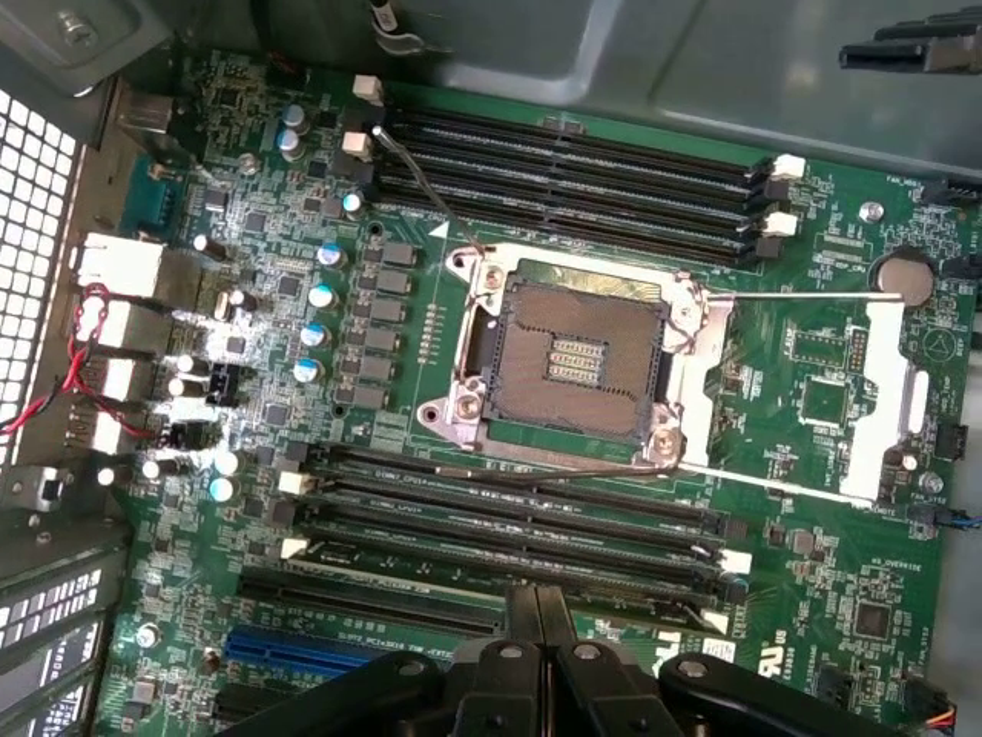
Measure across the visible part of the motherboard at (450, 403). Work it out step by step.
Actual size ≈ 29.0 cm
Edges: (154, 392), (957, 423)
Apparent size = √((957 - 154)² + (423 - 392)²) = 804 px
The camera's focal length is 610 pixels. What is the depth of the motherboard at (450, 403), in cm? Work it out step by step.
Distance = focal length × actual size / apparent size = 610 × 29.0 / 804 = 22.0 cm
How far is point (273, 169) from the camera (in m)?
0.221
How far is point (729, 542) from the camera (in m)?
0.205
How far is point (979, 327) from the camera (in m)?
0.228
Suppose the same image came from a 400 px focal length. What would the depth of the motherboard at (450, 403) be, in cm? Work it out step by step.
Distance = focal length × actual size / apparent size = 400 × 29.0 / 804 = 14.4 cm
